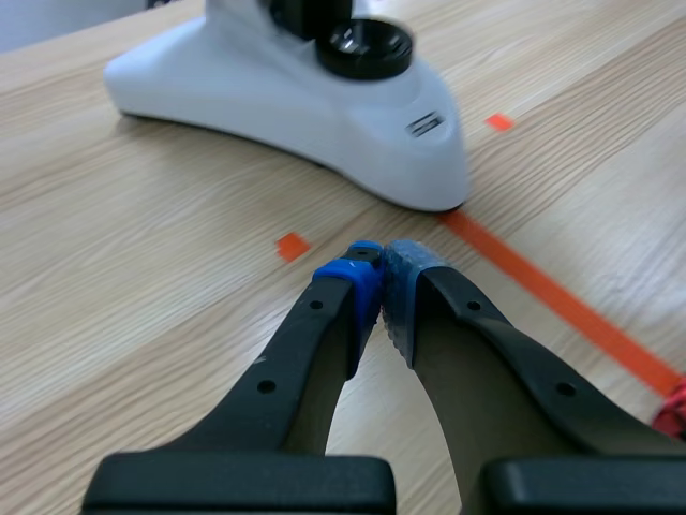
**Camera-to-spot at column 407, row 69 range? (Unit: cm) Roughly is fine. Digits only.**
27

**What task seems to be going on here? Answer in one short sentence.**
A gripper with its jaws closed is positioned over a table near a white device, but the exact task isn't clear.

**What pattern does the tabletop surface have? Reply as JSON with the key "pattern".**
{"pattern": "wood grain"}

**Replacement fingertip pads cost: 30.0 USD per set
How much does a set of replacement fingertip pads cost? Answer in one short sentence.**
A set of replacement fingertip pads costs 30.0 USD.

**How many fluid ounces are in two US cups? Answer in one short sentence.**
Two US cups contain 16 US fluid ounces.

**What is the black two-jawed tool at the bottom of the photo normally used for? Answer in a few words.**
Gripping and picking up objects

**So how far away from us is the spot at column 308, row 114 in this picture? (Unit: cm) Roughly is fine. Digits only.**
27

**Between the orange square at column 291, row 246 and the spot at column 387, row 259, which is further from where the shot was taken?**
orange square at column 291, row 246

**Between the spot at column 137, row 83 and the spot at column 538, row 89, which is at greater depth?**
spot at column 538, row 89

